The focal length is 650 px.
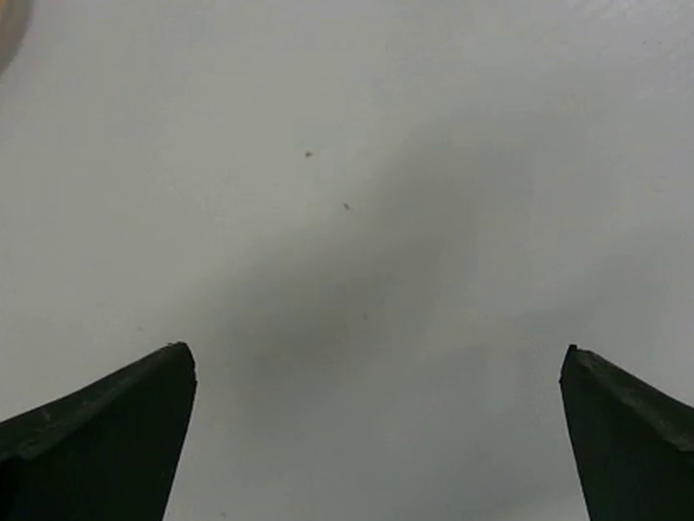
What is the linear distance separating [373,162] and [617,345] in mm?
97

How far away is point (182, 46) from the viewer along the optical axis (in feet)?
0.699

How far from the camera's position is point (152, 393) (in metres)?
0.131

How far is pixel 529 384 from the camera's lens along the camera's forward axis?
21.2cm

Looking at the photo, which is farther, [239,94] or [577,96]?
[239,94]

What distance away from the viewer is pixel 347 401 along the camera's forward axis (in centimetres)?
23.6

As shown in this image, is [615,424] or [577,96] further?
[577,96]

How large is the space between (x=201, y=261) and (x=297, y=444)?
78 millimetres

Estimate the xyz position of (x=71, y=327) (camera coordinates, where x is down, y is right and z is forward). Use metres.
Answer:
(0.027, -0.108, 0.263)

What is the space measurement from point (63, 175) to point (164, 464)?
14.3cm

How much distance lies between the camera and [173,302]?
24.5 cm

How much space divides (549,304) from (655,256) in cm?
3.5

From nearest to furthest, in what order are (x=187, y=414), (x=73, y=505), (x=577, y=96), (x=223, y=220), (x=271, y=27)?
(x=73, y=505) < (x=187, y=414) < (x=577, y=96) < (x=271, y=27) < (x=223, y=220)

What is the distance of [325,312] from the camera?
8.95 inches

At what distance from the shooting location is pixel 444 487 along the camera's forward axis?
235mm

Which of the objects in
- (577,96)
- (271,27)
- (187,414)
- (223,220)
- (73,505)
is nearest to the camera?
(73,505)

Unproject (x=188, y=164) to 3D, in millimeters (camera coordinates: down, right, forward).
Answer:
(-32, -53, 225)

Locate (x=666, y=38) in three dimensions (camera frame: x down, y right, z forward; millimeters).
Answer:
(-60, 87, 170)

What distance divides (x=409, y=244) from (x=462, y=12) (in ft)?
0.236

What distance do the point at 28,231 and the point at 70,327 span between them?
0.130 feet

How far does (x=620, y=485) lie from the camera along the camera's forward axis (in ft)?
0.347

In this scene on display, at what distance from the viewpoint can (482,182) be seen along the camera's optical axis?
19.7 centimetres

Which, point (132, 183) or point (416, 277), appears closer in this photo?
point (416, 277)
